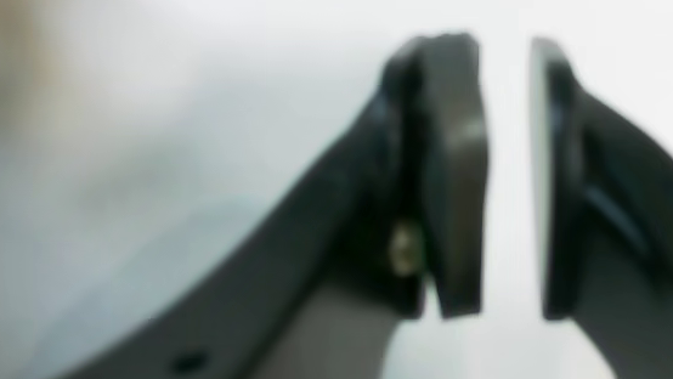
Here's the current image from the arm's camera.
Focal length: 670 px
Camera distance of the surface at (51, 289)? [inches] Round it.
roughly 7 in
Camera distance of the surface at (563, 247)? [inches] Round it.
roughly 3 in
Camera distance of the surface at (391, 152)? [inches] Round it.
roughly 4 in
Camera distance of the surface at (243, 81)? [inches] Round it.
roughly 6 in
Camera distance of the surface at (567, 100)? [inches] Round it.
roughly 3 in
Camera distance of the surface at (71, 64)? [inches] Round it.
roughly 7 in
